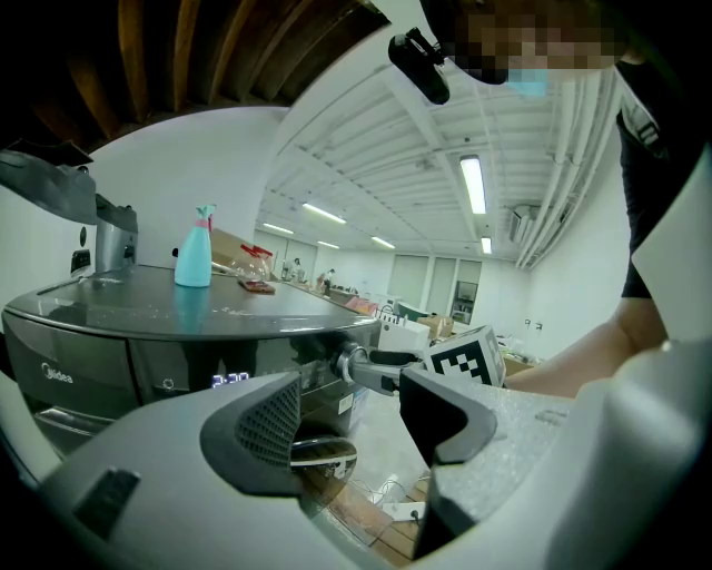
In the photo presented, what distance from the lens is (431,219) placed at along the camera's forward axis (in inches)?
145.53

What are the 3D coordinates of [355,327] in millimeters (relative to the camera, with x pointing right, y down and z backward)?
(3, 75, -285)

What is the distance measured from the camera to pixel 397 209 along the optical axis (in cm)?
365.1

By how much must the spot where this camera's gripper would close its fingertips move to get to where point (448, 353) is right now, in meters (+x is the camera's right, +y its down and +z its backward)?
(0.087, 0.015, -0.037)

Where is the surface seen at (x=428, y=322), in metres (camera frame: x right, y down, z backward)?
(2.023, 1.001, -4.204)

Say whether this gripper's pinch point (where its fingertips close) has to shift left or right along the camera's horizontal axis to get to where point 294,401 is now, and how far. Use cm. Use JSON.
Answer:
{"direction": "left", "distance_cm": 4.7}

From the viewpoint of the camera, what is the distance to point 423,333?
2901 mm

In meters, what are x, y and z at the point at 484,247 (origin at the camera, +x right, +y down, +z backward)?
(3.311, -0.947, -3.541)

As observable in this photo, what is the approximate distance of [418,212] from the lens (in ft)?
11.325

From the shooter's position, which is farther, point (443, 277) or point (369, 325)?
point (443, 277)

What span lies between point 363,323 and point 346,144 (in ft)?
8.302

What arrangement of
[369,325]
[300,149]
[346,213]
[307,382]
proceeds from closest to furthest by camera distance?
[307,382] < [369,325] < [300,149] < [346,213]

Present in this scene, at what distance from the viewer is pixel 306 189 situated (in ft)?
11.255

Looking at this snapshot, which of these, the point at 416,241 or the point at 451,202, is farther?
the point at 416,241

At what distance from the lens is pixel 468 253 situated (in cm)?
460.2

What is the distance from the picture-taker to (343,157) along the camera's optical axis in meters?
2.187

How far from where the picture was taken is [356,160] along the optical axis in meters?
2.218

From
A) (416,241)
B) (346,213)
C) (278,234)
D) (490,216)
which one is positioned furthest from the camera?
(278,234)

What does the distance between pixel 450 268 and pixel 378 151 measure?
14.093 ft

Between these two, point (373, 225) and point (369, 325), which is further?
point (373, 225)

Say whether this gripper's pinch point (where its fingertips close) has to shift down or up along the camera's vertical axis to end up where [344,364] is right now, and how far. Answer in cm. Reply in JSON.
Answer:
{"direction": "down", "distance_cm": 7.4}

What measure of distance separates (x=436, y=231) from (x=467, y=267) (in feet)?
5.610

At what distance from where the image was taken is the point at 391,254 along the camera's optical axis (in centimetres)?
556.7

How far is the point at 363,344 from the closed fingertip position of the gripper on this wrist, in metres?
0.206

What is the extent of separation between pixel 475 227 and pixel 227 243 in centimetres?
432.7

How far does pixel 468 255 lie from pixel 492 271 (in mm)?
885

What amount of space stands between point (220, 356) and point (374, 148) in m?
2.625
